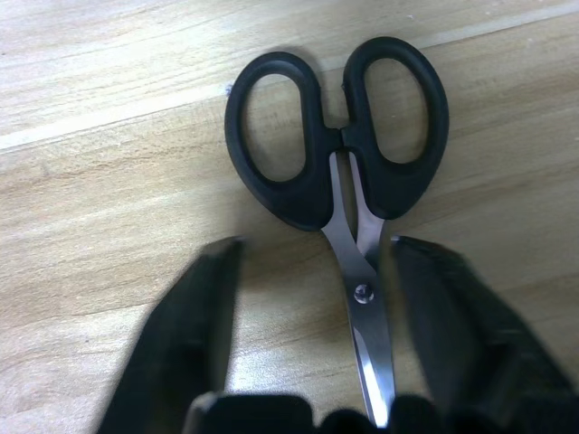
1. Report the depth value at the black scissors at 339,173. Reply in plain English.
Maybe 11.2 cm.
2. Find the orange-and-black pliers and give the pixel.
This photo doesn't show any orange-and-black pliers.
